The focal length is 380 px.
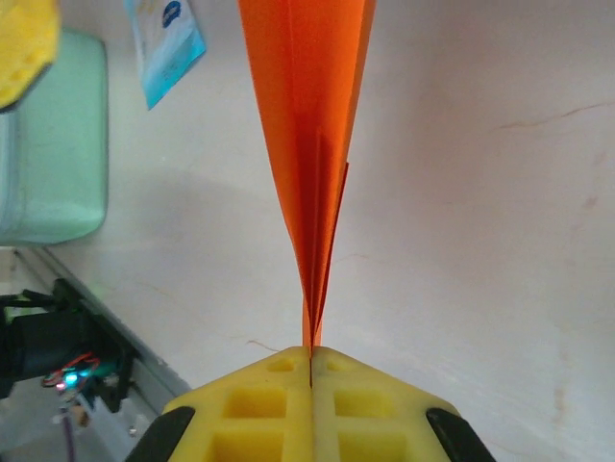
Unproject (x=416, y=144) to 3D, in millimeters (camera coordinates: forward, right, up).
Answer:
(180, 53, 41)

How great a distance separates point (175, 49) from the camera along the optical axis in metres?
0.306

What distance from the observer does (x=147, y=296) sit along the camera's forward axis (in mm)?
338

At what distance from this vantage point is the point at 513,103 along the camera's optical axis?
0.502 ft

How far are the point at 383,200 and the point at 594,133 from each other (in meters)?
0.087

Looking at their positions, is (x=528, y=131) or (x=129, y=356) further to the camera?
(x=129, y=356)

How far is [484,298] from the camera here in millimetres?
158

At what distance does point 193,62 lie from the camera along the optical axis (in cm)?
30.1

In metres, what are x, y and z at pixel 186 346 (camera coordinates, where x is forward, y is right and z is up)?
(0.296, -0.094, -0.090)

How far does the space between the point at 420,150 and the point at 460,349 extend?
0.092 m

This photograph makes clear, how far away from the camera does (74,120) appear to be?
37.6 cm

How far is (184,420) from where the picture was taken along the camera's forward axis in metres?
0.060

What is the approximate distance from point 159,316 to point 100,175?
6.82 inches

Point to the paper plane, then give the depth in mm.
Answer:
(307, 144), 88 mm

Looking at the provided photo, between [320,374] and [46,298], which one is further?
[46,298]

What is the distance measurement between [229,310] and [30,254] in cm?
47.1

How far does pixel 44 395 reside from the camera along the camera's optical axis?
50.2 cm

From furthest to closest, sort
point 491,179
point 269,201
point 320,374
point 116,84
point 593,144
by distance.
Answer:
point 116,84
point 269,201
point 491,179
point 593,144
point 320,374

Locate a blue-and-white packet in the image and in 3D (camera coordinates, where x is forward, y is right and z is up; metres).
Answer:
[165,43], at (0.311, -0.116, 0.156)
